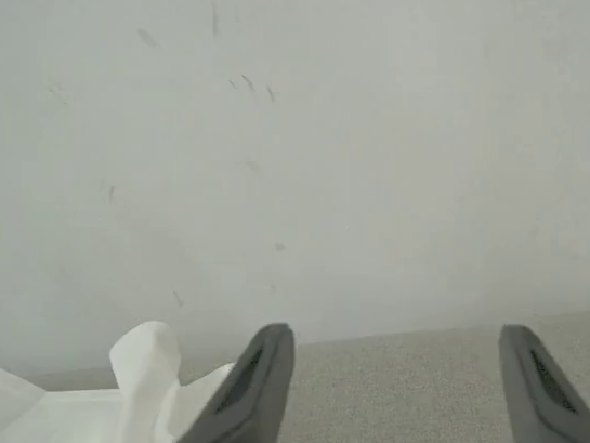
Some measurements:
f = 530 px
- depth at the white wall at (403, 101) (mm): 520
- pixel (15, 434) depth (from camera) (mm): 425
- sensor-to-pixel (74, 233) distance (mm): 605
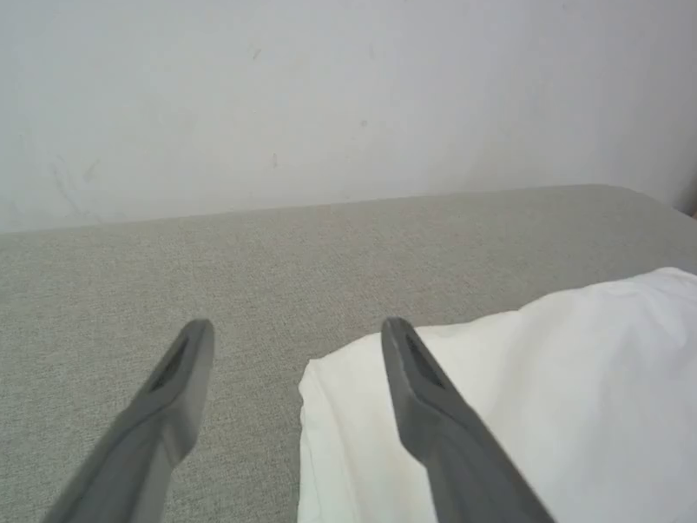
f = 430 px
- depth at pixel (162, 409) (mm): 71
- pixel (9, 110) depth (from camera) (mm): 450
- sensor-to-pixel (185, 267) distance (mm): 350
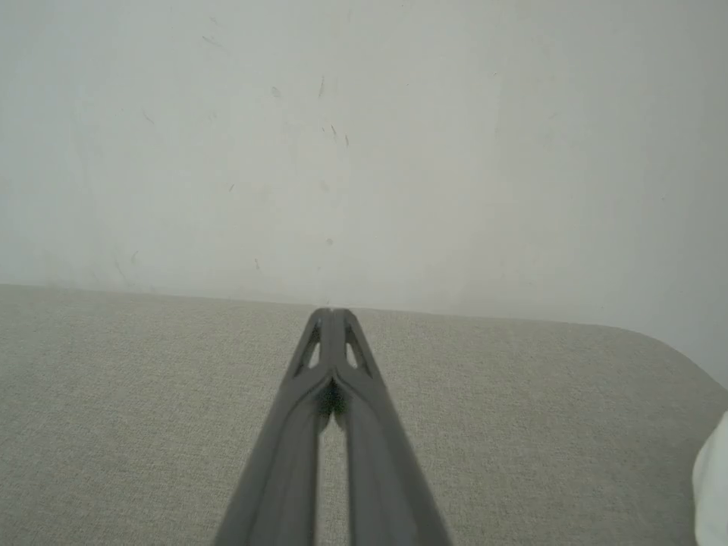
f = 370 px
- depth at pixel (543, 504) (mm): 220
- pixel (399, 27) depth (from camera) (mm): 511
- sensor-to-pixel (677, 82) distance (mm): 512
